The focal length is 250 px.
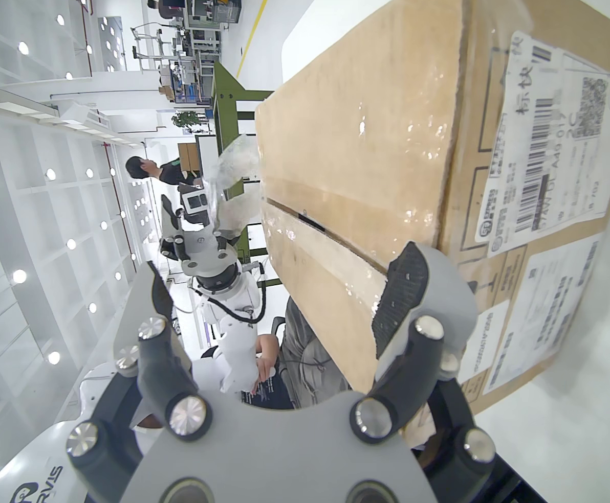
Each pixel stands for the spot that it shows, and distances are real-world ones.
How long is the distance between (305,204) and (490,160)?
141 mm

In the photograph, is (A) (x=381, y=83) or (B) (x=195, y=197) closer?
(A) (x=381, y=83)

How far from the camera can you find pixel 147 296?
0.281ft

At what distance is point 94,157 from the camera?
5.336m

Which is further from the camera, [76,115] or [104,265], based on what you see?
[104,265]

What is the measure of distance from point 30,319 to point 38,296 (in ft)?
1.607

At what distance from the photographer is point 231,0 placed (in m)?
2.979

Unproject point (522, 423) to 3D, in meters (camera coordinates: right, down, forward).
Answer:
(0.219, 0.172, 0.232)

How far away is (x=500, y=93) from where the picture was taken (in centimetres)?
7.9

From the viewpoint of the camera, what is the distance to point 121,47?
452.3cm

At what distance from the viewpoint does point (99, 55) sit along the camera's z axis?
441.4cm

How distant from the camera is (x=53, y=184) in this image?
13.603 ft

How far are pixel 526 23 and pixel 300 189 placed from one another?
16.7cm

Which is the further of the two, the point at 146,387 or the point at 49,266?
the point at 49,266

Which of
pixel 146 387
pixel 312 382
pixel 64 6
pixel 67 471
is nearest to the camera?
pixel 146 387

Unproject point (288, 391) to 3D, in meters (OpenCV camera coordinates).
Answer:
(-0.065, 0.525, 0.896)

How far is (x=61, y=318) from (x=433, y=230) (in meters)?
6.124

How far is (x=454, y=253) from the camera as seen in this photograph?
9.8cm

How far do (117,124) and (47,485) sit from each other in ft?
24.351

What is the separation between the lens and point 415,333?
7.2 cm

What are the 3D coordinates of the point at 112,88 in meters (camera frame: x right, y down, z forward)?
(-3.771, -3.196, 4.243)

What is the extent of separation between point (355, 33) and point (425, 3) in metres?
0.044

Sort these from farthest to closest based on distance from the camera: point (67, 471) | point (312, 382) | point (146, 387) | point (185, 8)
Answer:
point (185, 8) > point (312, 382) > point (67, 471) > point (146, 387)
